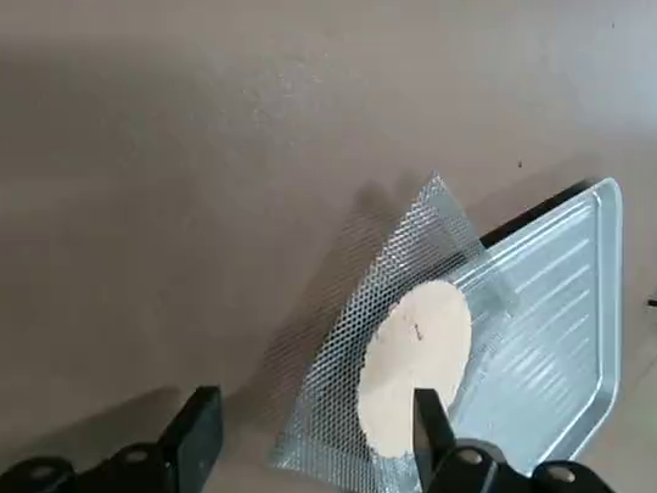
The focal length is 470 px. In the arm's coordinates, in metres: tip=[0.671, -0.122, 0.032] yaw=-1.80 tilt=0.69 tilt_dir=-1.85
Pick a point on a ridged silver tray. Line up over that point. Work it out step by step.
Ridged silver tray: at (540, 395)
Going straight down, the gripper lands at: (269, 374)
Error right in the image ≈ 0.210 m
Error up in the image ≈ -0.074 m
Image right, in the arm's axes = (cos(yaw), sin(yaw)) = (cos(-1.80), sin(-1.80)) = (-0.227, -0.974)
Image up, in the arm's axes = (-sin(yaw), cos(yaw)) = (0.974, -0.227)
Move = error right × image right + error up × image up = 0.210 × (-0.227, -0.974) + (-0.074) × (0.974, -0.227) = (-0.120, -0.188) m
Goal = tip + move = (0.671, -0.122) + (-0.120, -0.188) = (0.551, -0.310) m
Length of the move = √((-0.120)² + (-0.188)²) = 0.223 m
Lined up before moving (within 0.02 m)? 0.223 ≥ 0.02, so no
